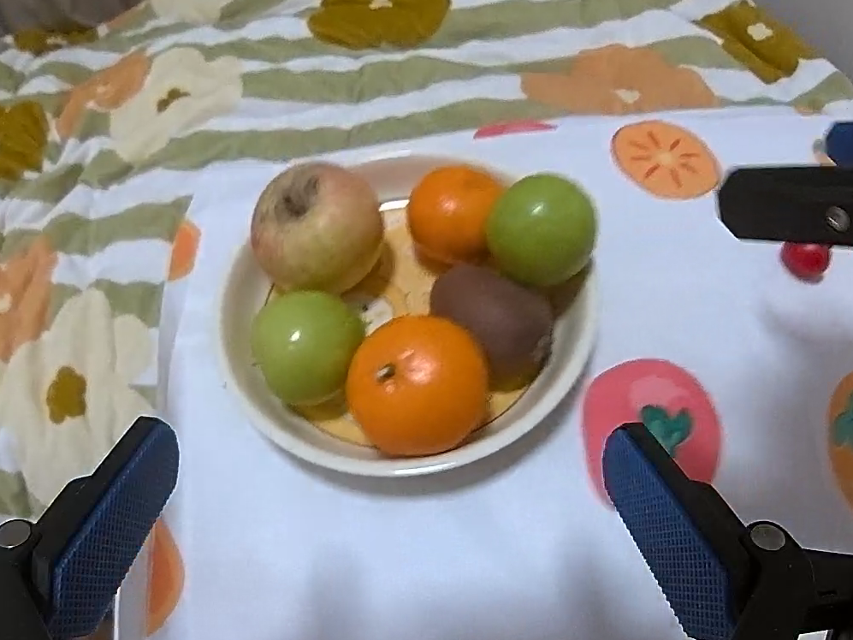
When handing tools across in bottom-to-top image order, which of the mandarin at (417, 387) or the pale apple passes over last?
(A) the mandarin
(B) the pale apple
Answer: B
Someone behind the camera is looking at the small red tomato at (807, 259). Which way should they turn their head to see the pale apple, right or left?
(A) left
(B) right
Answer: A
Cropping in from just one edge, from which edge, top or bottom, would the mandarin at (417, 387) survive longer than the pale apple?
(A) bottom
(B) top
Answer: B
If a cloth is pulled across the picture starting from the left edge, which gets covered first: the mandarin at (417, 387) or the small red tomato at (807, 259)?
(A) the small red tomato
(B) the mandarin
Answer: B
